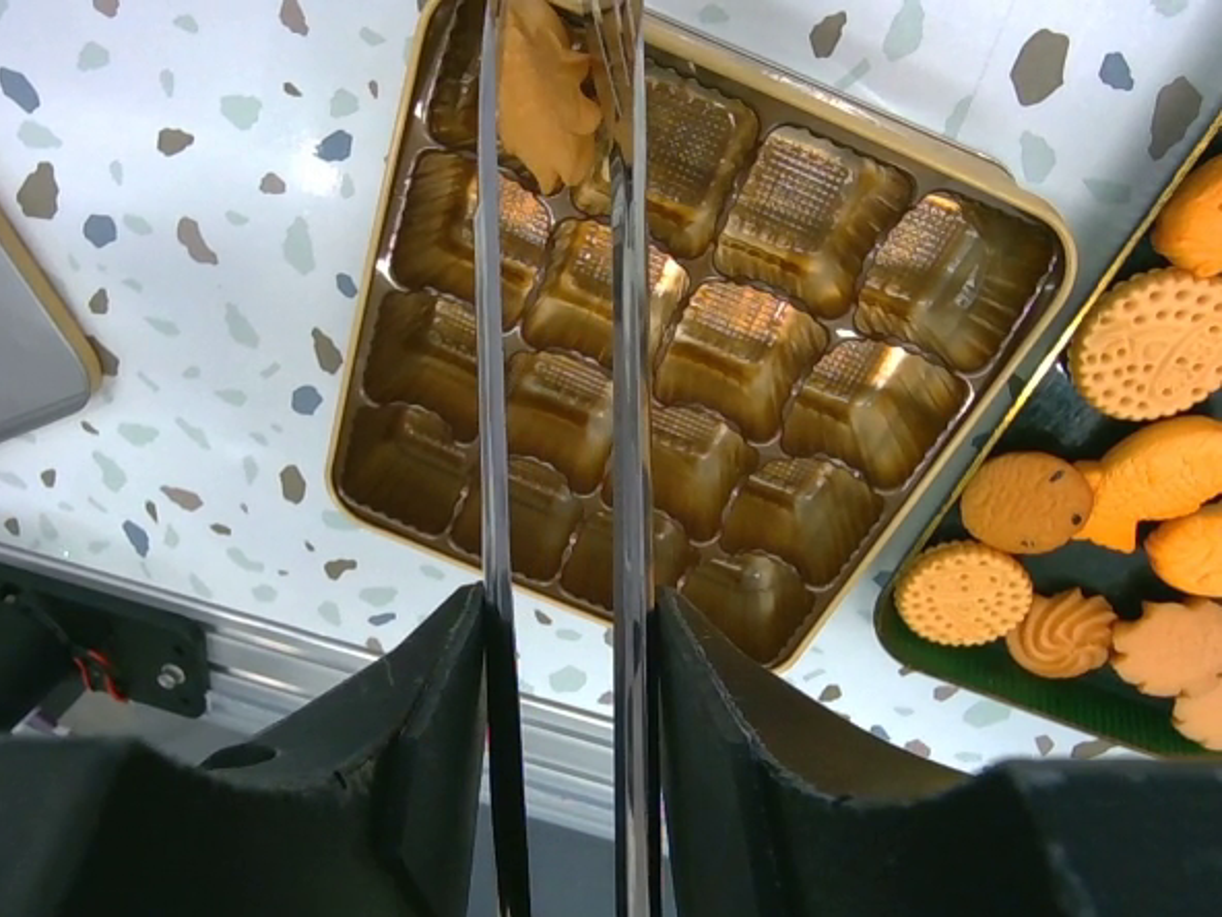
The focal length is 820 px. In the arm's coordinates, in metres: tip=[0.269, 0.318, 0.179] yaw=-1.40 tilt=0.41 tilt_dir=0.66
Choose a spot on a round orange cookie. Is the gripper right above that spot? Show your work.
Round orange cookie: pixel (1169, 649)
Spot straight below the gripper: (662, 352)
Offset right in the picture ≈ 0.195 m
Offset up in the picture ≈ -0.104 m
Picture right, in the arm's axes = (cos(yaw), sin(yaw)) = (cos(-1.40), sin(-1.40)) = (0.170, -0.985)
Picture up, in the arm's axes = (-sin(yaw), cos(yaw)) = (0.985, 0.170)
Move = offset right × picture right + offset up × picture up = 0.195 × (0.170, -0.985) + (-0.104) × (0.985, 0.170) = (-0.069, -0.210) m
Target = tip + move = (0.269, 0.318) + (-0.069, -0.210) = (0.200, 0.108) m
Length of the move = √((-0.069)² + (-0.210)²) = 0.221 m
Lined up (within 0.02 m)? 0.221 ≥ 0.02, so no
